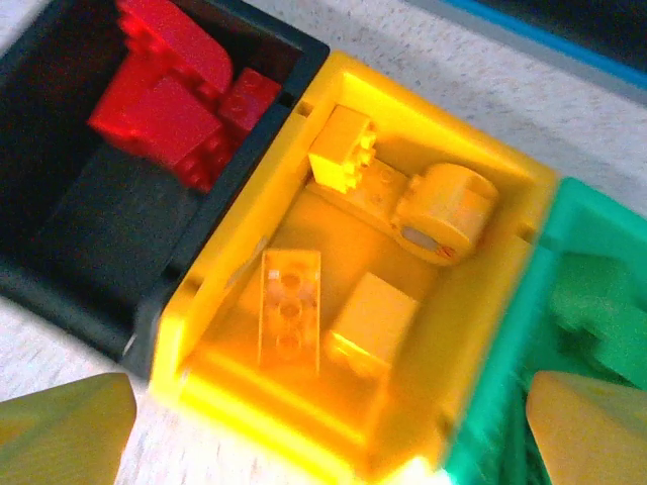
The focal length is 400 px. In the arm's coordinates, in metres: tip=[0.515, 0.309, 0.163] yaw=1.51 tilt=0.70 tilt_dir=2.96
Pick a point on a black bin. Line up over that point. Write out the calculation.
Black bin: at (102, 232)
Going straight down, the gripper lands at: (308, 364)
Gap right in the picture ≈ -0.119 m
Gap up in the picture ≈ 0.073 m
Picture right, in the arm's axes = (cos(yaw), sin(yaw)) = (cos(1.51), sin(1.51)) = (0.061, 0.998)
Picture up, in the arm's axes = (-sin(yaw), cos(yaw)) = (-0.998, 0.061)
Move = gap right × picture right + gap up × picture up = -0.119 × (0.061, 0.998) + 0.073 × (-0.998, 0.061) = (-0.080, -0.114) m
Goal = tip + move = (0.515, 0.309) + (-0.080, -0.114) = (0.435, 0.195) m
Distance to move = √((-0.080)² + (-0.114)²) = 0.139 m
Lined up already (within 0.02 m)? 0.139 ≥ 0.02, so no
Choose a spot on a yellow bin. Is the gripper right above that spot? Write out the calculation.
Yellow bin: at (342, 424)
Going straight down, the gripper lands at: (308, 364)
Gap right in the picture ≈ 0.017 m
Gap up in the picture ≈ -0.029 m
Picture right, in the arm's axes = (cos(yaw), sin(yaw)) = (cos(1.51), sin(1.51)) = (0.061, 0.998)
Picture up, in the arm's axes = (-sin(yaw), cos(yaw)) = (-0.998, 0.061)
Move = gap right × picture right + gap up × picture up = 0.017 × (0.061, 0.998) + (-0.029) × (-0.998, 0.061) = (0.030, 0.015) m
Goal = tip + move = (0.515, 0.309) + (0.030, 0.015) = (0.545, 0.324) m
Distance to move = √(0.030² + 0.015²) = 0.034 m
Lined up (within 0.02 m)? 0.034 ≥ 0.02, so no
